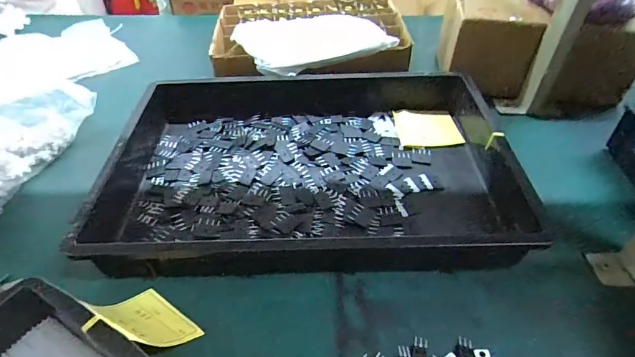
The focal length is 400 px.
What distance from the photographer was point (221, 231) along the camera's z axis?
0.528 metres

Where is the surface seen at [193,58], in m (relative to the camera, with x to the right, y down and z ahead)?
(-0.302, -0.292, 0.973)

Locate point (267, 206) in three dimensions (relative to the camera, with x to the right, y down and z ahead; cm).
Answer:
(-6.9, 3.9, 55.5)

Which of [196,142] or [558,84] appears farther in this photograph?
[558,84]

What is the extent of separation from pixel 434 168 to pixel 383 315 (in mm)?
256

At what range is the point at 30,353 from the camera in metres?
0.397

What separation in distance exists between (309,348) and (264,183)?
249 mm

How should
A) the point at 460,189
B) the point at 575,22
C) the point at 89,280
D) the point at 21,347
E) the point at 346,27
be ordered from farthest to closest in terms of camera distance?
the point at 346,27 > the point at 575,22 > the point at 460,189 > the point at 89,280 > the point at 21,347

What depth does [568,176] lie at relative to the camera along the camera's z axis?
838 millimetres

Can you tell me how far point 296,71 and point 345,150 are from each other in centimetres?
18.4

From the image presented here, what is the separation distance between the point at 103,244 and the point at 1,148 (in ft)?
0.991

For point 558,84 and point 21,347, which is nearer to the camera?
point 21,347

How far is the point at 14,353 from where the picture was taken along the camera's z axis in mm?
395

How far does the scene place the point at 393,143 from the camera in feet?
2.188

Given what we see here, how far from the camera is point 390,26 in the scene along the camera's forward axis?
926 mm

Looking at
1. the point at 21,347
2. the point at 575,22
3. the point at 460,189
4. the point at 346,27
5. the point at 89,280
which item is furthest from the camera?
the point at 346,27

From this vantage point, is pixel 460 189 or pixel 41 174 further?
pixel 41 174

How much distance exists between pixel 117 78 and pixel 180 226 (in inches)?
19.69

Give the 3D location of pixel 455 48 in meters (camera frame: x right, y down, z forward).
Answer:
(0.257, -0.243, 0.747)

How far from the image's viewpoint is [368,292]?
0.475m

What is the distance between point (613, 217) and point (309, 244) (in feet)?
1.799

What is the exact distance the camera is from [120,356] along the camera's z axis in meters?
0.396

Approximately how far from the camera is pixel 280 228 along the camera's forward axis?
20.85 inches
